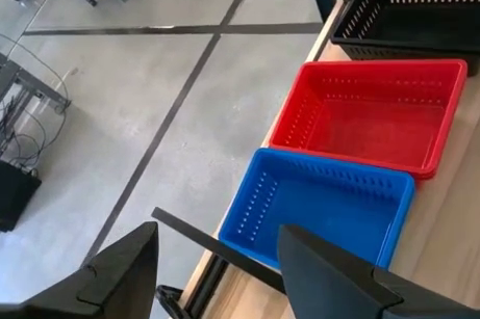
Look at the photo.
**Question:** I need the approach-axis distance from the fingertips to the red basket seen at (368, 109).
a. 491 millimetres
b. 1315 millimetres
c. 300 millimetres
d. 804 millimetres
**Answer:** c

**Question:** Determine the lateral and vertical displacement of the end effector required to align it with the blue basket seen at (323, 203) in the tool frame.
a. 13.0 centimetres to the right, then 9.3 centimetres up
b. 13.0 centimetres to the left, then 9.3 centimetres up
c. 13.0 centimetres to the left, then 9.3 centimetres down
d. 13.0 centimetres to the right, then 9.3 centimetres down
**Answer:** d

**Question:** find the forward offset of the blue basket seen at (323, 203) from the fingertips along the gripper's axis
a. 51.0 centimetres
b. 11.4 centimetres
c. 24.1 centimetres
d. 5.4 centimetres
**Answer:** c

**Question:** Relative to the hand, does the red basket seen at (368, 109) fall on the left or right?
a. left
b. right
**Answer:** b

